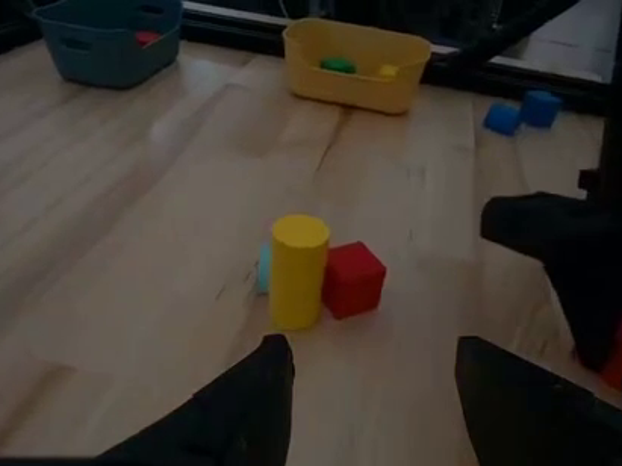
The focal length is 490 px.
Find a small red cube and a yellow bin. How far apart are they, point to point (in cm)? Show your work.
Small red cube: at (353, 279), depth ≈ 26.9 cm
Yellow bin: at (356, 61), depth ≈ 56.8 cm
Gap in the image plane ≈ 25.2 cm
Depth gap = 56.8 − 26.9 = 29.9 cm
Total distance = √(gap in the image plane² + depth gap²) = √(25.2² + 29.9²) = 39.1 cm
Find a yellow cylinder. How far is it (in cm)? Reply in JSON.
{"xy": [297, 271], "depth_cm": 24.7}
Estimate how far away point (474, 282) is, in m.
0.326
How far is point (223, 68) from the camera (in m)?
0.570
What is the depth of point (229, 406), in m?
0.071
